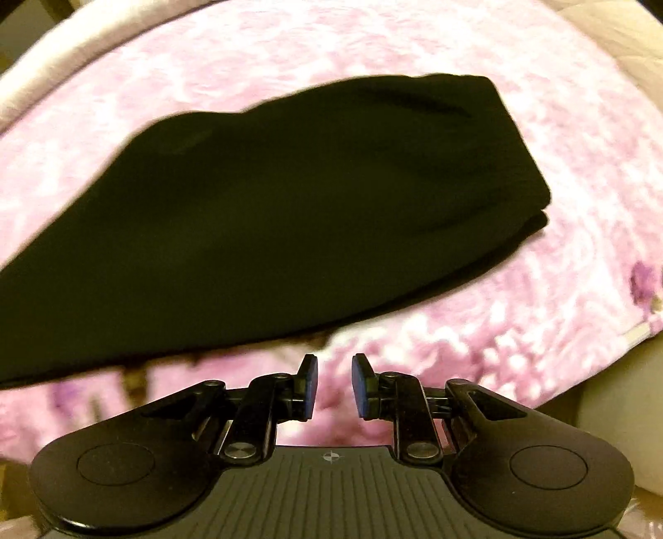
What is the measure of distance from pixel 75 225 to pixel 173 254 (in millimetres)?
138

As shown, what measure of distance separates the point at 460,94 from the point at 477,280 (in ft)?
0.537

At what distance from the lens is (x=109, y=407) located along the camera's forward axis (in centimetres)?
19.3

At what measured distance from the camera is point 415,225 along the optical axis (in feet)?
0.679

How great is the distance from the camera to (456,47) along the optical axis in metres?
0.328

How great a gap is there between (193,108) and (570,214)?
426 millimetres

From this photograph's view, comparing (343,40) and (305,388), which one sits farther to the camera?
(343,40)

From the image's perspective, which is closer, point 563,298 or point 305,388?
point 305,388

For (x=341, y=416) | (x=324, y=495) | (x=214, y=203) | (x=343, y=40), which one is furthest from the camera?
(x=343, y=40)

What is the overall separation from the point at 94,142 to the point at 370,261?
417 mm

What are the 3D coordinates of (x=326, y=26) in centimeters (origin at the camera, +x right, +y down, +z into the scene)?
(-0.5, -39.3, 35.1)

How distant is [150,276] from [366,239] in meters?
0.164

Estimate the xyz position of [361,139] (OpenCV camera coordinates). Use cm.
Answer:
(2.5, -11.4, 22.2)

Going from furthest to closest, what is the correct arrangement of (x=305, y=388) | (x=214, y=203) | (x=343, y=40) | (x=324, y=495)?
(x=343, y=40) → (x=214, y=203) → (x=305, y=388) → (x=324, y=495)

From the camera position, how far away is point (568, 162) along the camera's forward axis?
0.814ft

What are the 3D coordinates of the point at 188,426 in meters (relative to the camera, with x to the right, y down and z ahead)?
(-0.034, 0.033, 0.064)

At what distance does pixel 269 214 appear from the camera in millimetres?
213

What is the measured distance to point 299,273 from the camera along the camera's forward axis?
0.670 feet

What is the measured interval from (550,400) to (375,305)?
0.168m

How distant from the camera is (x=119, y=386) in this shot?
0.651ft

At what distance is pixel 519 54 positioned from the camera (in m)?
0.326

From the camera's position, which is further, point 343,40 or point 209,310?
point 343,40

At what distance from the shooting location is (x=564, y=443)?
49 mm
